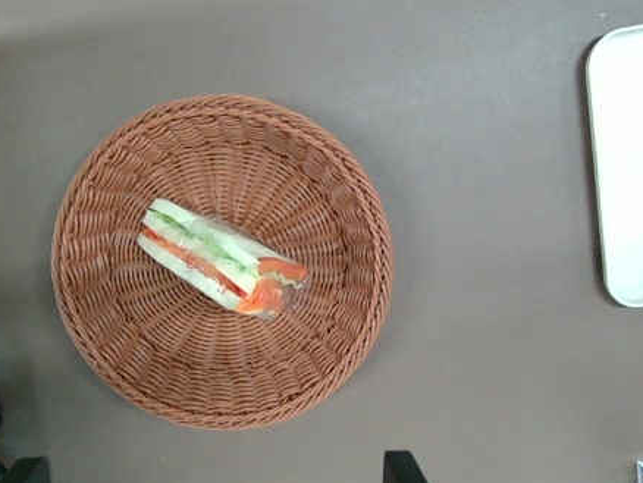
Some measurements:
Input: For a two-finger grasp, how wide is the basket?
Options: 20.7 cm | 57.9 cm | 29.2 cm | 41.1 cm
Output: 29.2 cm
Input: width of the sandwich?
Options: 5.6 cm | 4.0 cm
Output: 5.6 cm
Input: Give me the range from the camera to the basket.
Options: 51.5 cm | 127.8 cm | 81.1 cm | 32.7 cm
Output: 51.5 cm
